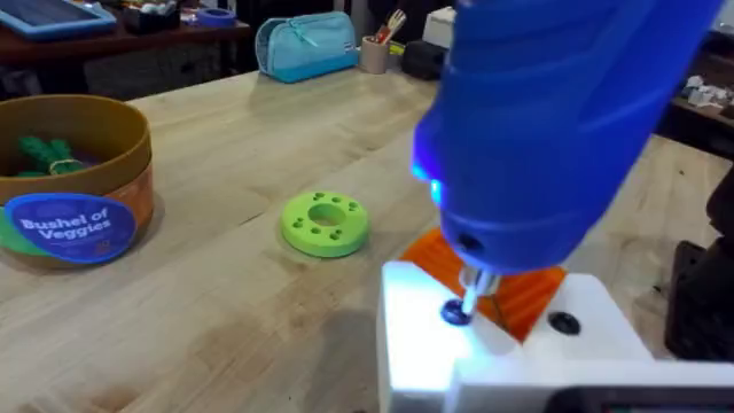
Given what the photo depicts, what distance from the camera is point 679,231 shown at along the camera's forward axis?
21.81 inches

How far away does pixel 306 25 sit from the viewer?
76.8cm

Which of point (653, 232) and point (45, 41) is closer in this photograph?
point (653, 232)

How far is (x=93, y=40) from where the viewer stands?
1.075 meters

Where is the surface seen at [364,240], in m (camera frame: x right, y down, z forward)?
(0.001, 0.030, 0.423)

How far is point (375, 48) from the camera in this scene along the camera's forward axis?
2.810ft

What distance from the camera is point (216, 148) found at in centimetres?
54.4

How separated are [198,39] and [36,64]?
42.6 cm

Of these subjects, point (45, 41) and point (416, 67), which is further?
point (45, 41)

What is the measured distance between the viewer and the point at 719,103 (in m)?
1.251

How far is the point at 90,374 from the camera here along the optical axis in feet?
0.937

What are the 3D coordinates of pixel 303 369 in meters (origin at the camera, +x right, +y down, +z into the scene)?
(-0.045, 0.119, 0.312)

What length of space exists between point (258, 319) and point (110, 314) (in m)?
0.113

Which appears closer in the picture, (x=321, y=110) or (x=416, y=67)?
(x=321, y=110)

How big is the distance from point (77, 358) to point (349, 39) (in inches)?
29.54

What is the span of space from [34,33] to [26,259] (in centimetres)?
92.6

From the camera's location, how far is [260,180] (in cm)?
49.9
